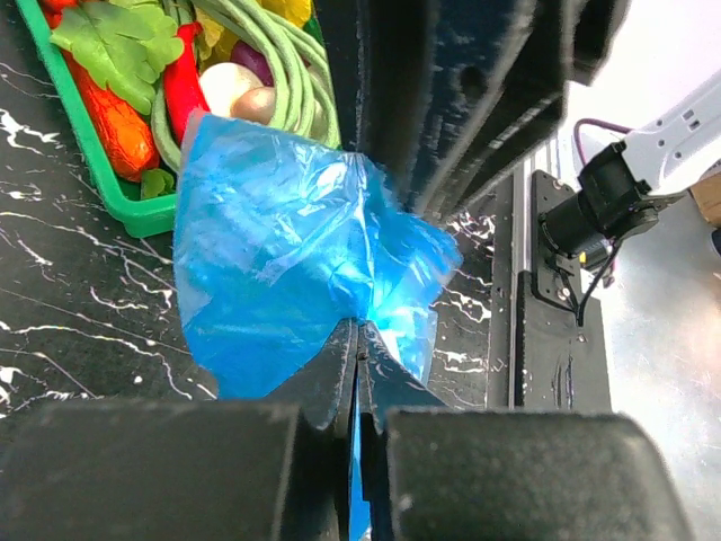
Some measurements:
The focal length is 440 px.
**Question:** distance camera point 194,377
Report lengths in cm. A rough figure will do.
**Answer:** 32

**Question:** Point 374,205 or point 168,196: which one is nearer the camera?
**Answer:** point 374,205

**Question:** Quick one: point 414,145 or point 8,182, which is farther out from the camera?
**Answer:** point 8,182

**Question:** What distance separates point 163,307 from the camera? Report lengths in cm. A rough figure will do.
**Answer:** 33

